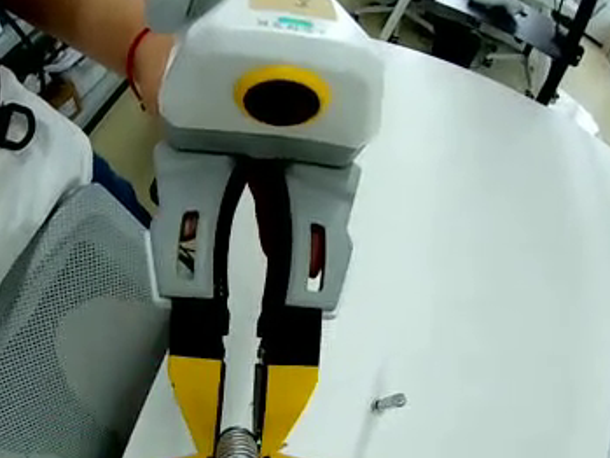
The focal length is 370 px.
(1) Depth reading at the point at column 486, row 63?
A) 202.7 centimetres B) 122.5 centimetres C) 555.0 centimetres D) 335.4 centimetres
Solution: A) 202.7 centimetres
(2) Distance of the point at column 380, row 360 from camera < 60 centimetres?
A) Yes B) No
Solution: A) Yes
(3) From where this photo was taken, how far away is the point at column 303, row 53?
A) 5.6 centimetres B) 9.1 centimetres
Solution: B) 9.1 centimetres
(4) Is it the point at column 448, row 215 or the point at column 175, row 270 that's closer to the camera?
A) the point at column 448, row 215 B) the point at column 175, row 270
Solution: B) the point at column 175, row 270
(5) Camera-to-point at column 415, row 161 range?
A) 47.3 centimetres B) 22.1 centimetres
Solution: A) 47.3 centimetres
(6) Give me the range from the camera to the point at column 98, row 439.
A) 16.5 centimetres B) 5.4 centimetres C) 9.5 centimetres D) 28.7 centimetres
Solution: D) 28.7 centimetres
